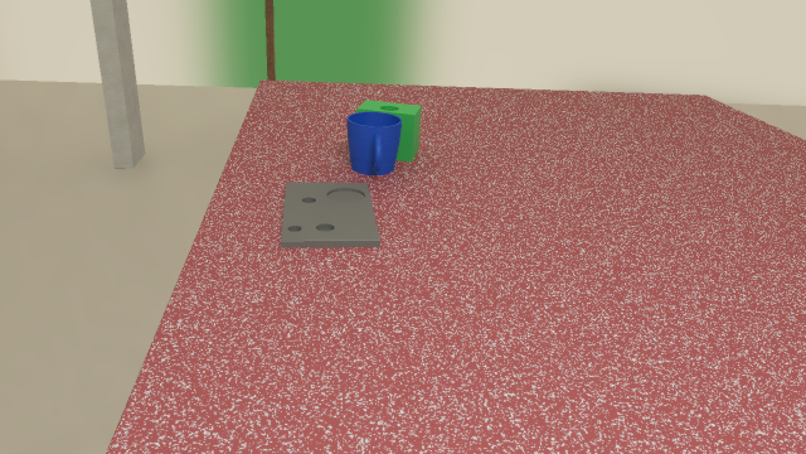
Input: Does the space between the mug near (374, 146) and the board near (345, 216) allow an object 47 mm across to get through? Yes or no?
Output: No.
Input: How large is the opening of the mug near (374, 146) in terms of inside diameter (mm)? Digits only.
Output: 73
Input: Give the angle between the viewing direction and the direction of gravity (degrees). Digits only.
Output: 65
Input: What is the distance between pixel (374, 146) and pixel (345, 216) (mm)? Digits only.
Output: 163
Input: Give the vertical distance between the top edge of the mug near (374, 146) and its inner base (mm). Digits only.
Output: 71
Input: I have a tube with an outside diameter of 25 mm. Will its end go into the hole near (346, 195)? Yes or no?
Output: Yes.
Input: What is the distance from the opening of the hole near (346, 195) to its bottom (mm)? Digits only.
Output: 4
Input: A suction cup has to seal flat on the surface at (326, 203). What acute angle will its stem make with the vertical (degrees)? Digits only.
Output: 5
